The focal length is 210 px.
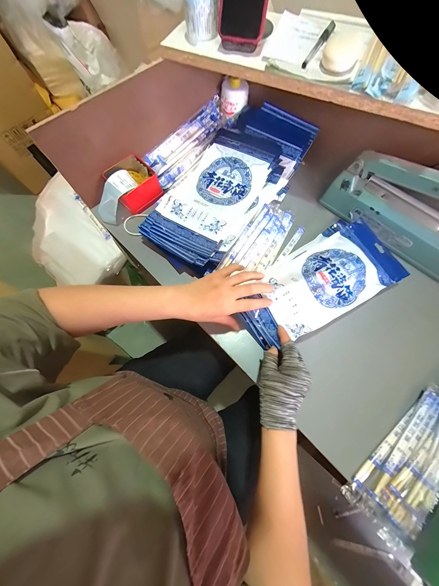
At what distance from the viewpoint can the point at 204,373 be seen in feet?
1.65

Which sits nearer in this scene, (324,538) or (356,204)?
(356,204)

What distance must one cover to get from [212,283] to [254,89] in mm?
523

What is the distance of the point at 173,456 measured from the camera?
22.0 centimetres

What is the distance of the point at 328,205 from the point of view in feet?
1.65

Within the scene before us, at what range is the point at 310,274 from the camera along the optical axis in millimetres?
406

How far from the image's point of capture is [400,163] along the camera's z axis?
0.39 m

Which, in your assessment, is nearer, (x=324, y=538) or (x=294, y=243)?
(x=294, y=243)

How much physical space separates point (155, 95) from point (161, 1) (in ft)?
1.89

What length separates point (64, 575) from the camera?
13.4 cm

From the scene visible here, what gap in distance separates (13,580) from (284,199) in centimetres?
63.2

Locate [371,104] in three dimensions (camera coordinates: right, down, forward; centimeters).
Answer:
(25.0, -31.1, 35.4)

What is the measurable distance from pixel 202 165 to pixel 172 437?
0.55 metres

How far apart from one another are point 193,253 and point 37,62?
4.352 feet

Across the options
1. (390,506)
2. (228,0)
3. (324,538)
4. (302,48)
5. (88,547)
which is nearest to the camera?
(88,547)

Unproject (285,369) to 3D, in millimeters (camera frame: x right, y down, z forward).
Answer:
(100, 115, 324)

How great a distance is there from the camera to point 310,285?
0.39 meters

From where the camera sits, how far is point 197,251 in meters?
0.44

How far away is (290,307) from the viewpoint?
1.257 feet

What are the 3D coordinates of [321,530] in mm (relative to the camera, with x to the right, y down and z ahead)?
(351, 814, 736)

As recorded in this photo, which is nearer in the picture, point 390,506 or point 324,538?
point 390,506

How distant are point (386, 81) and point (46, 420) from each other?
0.63 meters

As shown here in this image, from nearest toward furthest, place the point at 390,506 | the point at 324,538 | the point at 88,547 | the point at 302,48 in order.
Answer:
the point at 88,547, the point at 390,506, the point at 302,48, the point at 324,538
